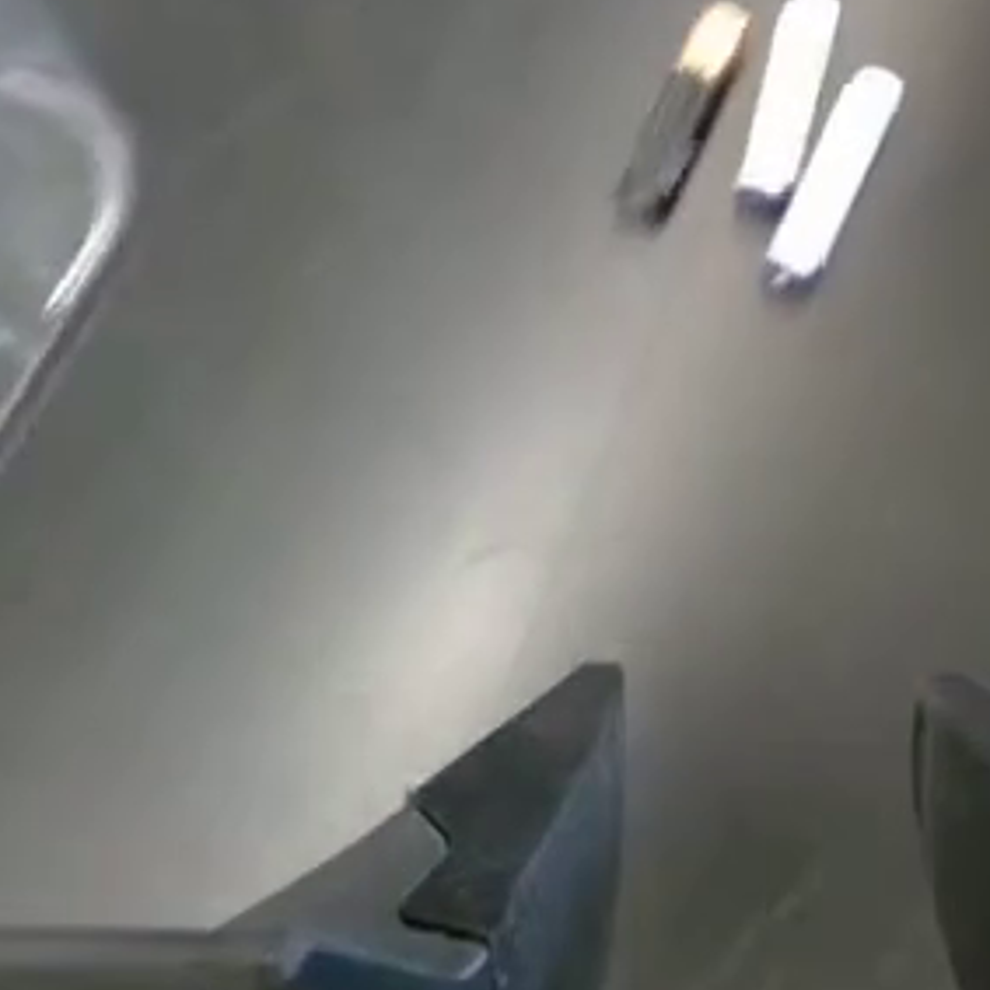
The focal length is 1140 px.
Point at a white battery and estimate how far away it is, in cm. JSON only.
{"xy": [869, 99], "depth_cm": 22.1}
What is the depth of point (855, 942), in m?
0.20
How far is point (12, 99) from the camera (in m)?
0.23
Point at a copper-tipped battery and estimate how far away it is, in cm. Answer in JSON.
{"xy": [673, 134], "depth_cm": 22.2}
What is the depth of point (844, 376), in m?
0.22
